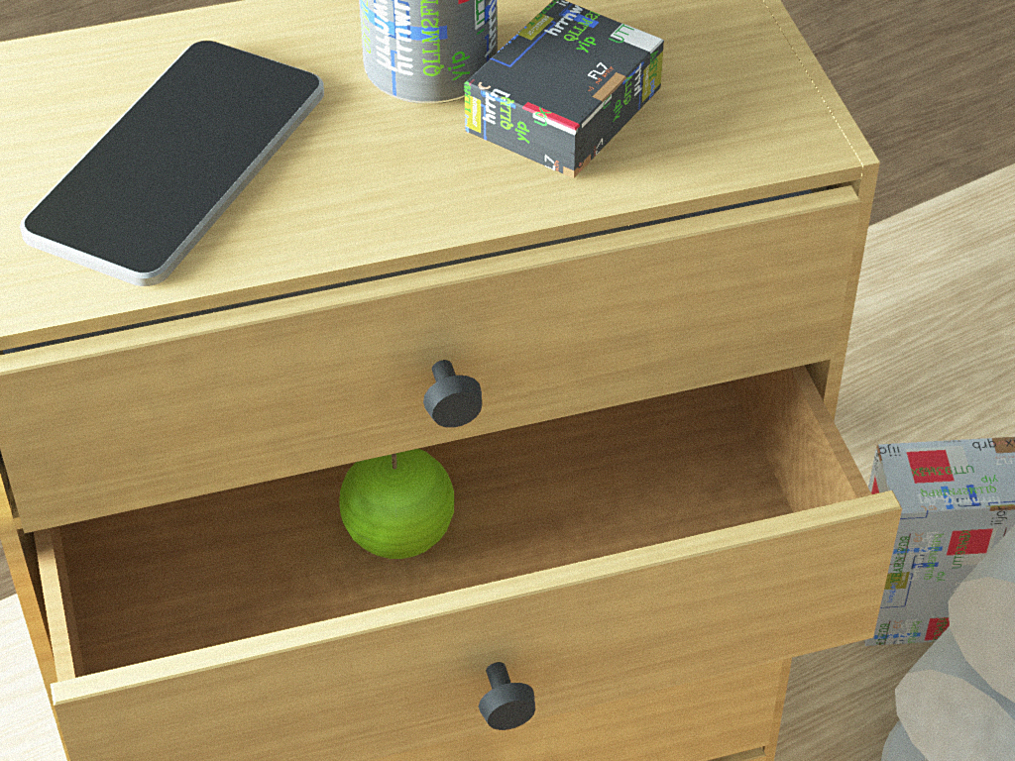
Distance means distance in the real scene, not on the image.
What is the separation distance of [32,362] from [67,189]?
0.305 ft

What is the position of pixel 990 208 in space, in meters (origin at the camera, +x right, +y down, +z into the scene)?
(0.436, -0.155, 1.839)

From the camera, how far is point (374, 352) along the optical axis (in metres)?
0.94

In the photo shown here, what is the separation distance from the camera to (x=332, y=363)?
0.94 m

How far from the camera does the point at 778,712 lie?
1304 millimetres

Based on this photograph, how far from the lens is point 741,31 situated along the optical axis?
1.03 metres

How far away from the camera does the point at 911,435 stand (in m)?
1.66

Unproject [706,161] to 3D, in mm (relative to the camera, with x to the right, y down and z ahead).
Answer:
(94, -104, 962)

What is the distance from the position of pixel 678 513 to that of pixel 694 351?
0.15 meters

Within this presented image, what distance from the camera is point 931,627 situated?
1505 mm

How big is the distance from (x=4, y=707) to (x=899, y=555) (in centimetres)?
65.3

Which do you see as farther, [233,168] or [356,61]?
[356,61]

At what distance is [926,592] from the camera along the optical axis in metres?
1.47

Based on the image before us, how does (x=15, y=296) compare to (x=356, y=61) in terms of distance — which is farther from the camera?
(x=356, y=61)

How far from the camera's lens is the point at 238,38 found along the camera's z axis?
102.5 centimetres

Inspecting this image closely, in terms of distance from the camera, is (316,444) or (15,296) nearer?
(15,296)

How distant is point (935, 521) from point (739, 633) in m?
0.42
